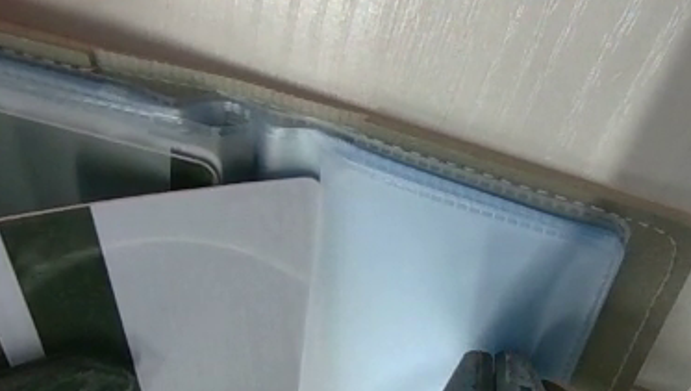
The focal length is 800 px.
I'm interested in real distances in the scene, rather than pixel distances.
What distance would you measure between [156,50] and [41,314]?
0.153 ft

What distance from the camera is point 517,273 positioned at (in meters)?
0.135

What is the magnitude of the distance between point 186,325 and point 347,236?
0.110 feet

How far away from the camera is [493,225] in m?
0.132

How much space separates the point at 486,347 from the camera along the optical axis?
147mm

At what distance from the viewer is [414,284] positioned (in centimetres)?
14.5

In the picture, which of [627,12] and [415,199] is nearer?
[627,12]

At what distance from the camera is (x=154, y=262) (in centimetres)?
14.1

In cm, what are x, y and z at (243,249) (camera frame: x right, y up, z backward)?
(-1.7, -1.0, -14.4)

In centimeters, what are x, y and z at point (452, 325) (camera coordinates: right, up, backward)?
(2.0, -2.4, -14.7)

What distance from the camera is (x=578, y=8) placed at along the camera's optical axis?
10.9cm

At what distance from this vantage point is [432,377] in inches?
6.19

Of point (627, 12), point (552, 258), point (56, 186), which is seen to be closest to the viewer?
point (627, 12)

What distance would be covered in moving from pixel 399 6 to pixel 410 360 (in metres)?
0.070

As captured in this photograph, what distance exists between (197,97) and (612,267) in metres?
0.073

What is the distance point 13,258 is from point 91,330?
19 millimetres

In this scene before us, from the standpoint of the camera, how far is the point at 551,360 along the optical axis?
0.143 metres

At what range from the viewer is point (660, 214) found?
0.122 m

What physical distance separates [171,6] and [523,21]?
2.19 inches

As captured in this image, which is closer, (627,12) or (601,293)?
(627,12)

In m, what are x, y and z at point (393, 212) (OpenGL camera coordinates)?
(0.009, -0.003, -0.138)

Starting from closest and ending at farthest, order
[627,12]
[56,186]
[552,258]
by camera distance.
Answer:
[627,12] → [552,258] → [56,186]

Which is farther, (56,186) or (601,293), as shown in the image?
(56,186)
